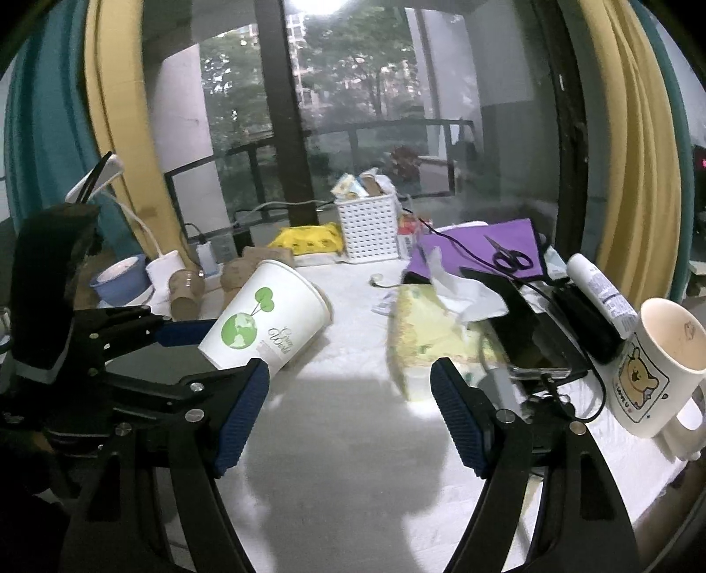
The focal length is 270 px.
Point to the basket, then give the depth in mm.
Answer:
[369, 228], 457 mm

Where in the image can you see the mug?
(657,366)

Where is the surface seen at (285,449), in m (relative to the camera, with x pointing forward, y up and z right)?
(0.191, -0.132, -0.053)

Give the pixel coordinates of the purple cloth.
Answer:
(476, 239)

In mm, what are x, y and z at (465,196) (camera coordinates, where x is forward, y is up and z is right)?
(693, 263, 329)

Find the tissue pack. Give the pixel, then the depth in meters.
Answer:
(427, 330), 0.227 meters

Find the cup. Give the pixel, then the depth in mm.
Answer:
(267, 315), 172 mm

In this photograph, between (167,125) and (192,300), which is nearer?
(192,300)

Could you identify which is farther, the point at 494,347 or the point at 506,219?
the point at 506,219

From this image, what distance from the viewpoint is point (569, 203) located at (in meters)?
0.644

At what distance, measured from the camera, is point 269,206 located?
0.648 metres

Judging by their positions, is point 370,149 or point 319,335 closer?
point 319,335

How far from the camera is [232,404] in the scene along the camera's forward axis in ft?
0.270

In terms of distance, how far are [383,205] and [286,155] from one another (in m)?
0.275

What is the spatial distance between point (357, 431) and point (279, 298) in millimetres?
123

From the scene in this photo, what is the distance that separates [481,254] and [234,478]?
1.315 feet

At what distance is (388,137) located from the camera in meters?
0.588

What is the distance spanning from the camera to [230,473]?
17.0 cm

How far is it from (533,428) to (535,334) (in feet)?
0.565

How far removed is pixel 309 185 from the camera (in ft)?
1.895

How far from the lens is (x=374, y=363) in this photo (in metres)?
0.266

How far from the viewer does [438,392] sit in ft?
0.350
